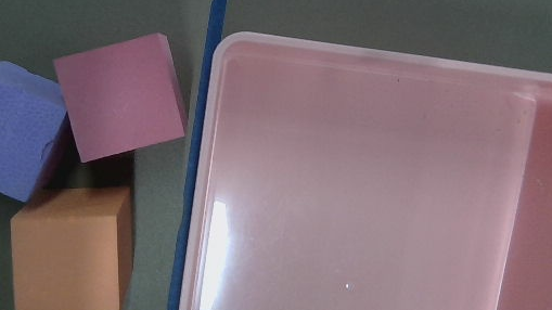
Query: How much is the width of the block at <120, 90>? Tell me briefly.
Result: Edge to edge, the block at <120, 90> spans 0.062 metres.
